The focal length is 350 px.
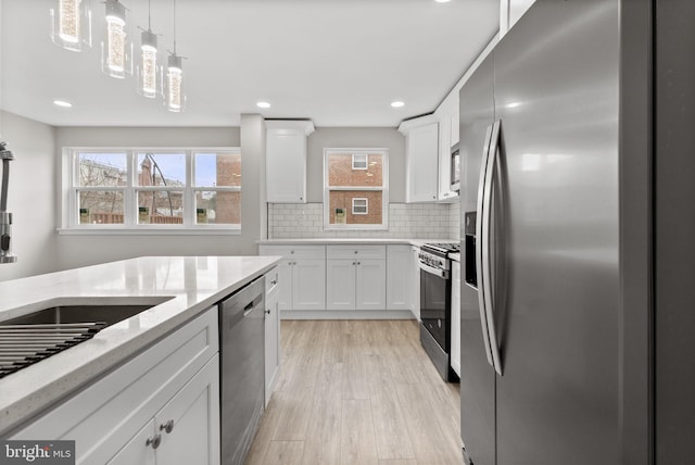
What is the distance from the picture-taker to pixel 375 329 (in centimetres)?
400

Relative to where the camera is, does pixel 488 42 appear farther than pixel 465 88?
Yes

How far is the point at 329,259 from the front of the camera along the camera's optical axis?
14.2 ft

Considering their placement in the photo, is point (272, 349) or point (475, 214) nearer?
point (475, 214)

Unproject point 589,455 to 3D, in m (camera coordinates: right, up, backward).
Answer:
(0.53, -0.49, -0.78)

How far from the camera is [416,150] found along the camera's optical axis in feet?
14.6

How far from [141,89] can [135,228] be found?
13.3 ft

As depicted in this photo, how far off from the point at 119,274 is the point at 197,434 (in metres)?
0.85

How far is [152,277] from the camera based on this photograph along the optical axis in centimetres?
149

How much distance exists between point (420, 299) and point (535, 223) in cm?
259

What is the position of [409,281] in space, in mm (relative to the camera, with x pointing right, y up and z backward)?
(752, -595, -4254)

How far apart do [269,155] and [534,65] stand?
3.98 meters

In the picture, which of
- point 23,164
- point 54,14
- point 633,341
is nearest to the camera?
point 633,341

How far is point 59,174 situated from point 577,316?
6.34 metres

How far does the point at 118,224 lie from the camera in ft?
16.9

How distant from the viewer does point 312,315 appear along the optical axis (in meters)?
4.41

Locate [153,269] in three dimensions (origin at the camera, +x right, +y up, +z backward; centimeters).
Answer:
(-94, -18, -172)

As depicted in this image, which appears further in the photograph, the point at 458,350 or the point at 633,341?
the point at 458,350

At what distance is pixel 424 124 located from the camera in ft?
14.3

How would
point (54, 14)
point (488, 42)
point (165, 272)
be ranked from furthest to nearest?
point (488, 42)
point (165, 272)
point (54, 14)

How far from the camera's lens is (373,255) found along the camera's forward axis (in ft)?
14.3

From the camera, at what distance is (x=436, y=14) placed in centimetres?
233

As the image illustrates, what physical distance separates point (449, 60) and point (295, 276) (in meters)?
2.83
